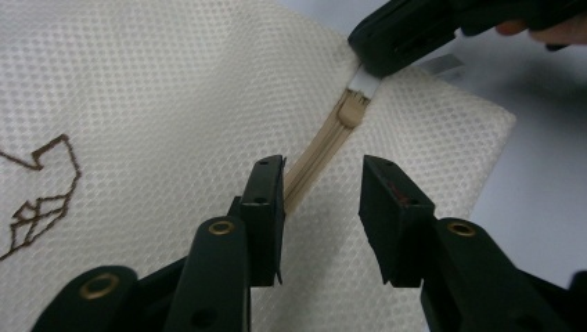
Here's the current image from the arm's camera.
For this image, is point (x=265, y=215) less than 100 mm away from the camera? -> Yes
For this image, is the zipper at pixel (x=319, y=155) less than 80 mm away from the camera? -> No
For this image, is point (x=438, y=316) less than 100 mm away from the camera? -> Yes
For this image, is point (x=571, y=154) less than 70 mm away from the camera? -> No
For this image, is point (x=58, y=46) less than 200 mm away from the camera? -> Yes
